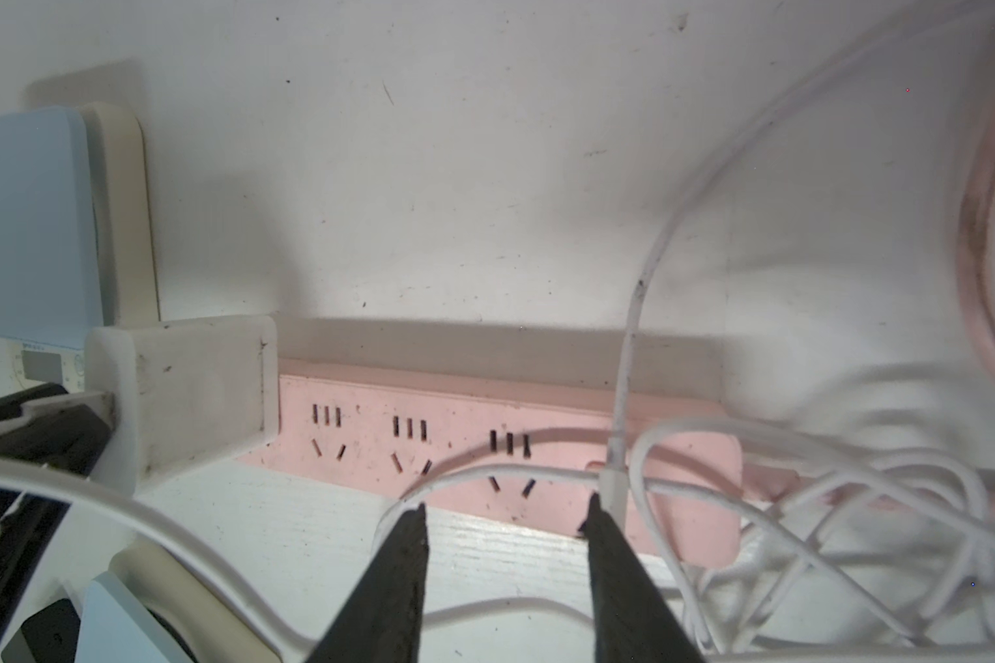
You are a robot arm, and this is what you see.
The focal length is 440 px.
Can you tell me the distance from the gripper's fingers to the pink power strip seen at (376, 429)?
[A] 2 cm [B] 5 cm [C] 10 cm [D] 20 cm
[C]
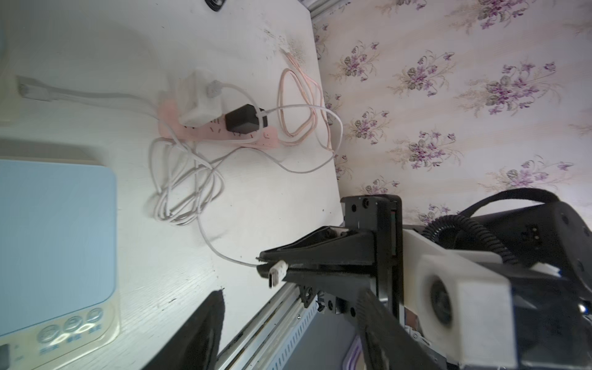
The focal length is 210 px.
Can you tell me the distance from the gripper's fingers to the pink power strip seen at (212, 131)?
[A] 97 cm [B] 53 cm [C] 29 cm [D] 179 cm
[C]
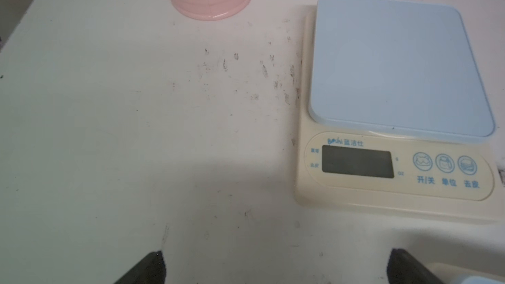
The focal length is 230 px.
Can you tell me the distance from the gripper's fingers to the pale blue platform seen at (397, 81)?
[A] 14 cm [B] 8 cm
[A]
